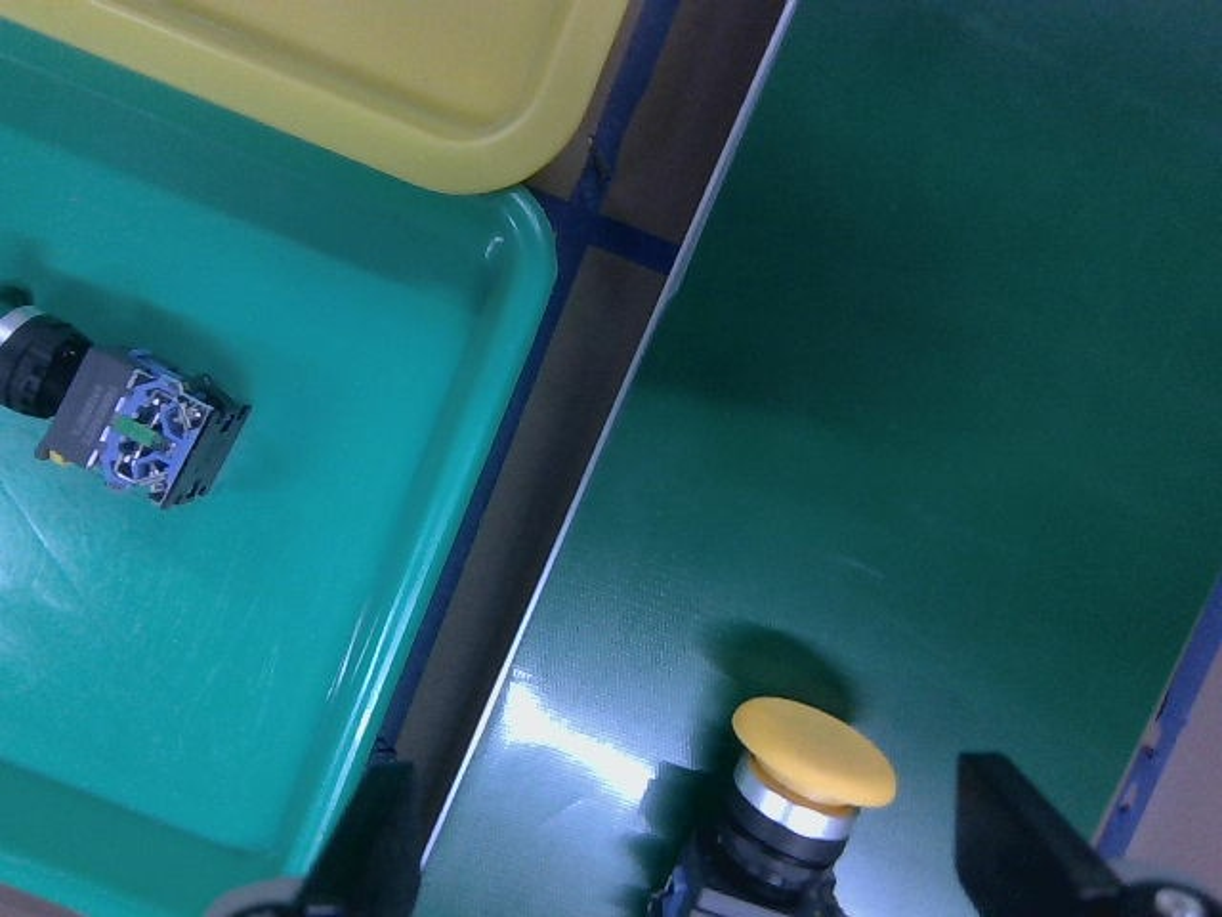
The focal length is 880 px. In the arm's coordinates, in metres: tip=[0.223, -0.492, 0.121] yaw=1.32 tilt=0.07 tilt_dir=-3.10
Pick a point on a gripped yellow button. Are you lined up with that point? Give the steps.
Gripped yellow button: pixel (816, 759)
Going straight down, the gripper lands at: (670, 692)
Error right in the image ≈ 0.033 m
Error up in the image ≈ -0.010 m
Image right, in the arm's axes = (cos(yaw), sin(yaw)) = (cos(1.32), sin(1.32)) = (0.248, 0.969)
Image up, in the arm's axes = (-sin(yaw), cos(yaw)) = (-0.969, 0.248)
Move = error right × image right + error up × image up = 0.033 × (0.248, 0.969) + (-0.010) × (-0.969, 0.248) = (0.018, 0.029) m
Target = tip + move = (0.223, -0.492) + (0.018, 0.029) = (0.241, -0.463) m
Length of the move = √(0.018² + 0.029²) = 0.034 m
Lined up (within 0.02 m)? 0.034 ≥ 0.02, so no
